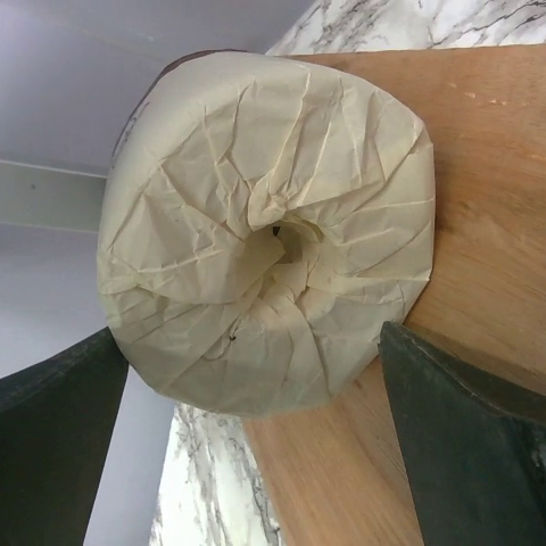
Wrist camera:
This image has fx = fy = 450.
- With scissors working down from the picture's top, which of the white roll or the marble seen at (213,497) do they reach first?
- The white roll.
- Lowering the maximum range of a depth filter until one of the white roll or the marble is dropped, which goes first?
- The marble.
